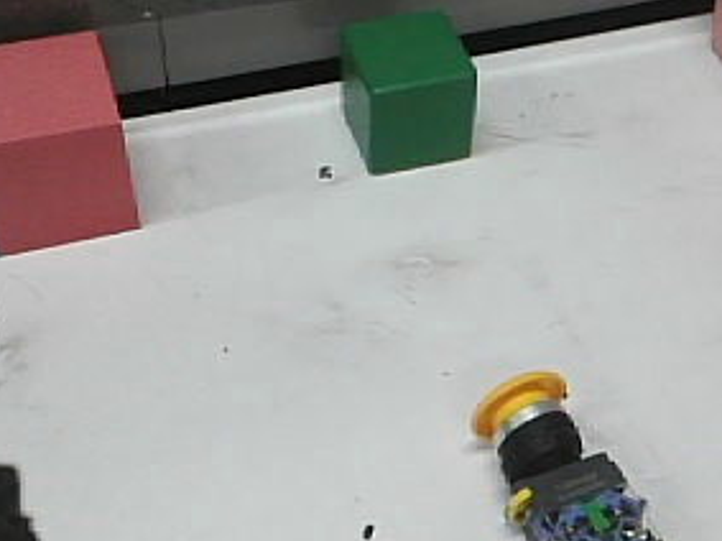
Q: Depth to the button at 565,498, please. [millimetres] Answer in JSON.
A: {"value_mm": 411}
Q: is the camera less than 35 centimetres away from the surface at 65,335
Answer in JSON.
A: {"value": false}
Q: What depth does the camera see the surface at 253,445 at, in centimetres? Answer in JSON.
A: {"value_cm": 46.0}
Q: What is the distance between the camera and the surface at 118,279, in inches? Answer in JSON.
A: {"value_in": 20.2}
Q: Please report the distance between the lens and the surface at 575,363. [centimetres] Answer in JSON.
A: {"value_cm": 48.6}
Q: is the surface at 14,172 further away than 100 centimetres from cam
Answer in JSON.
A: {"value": false}
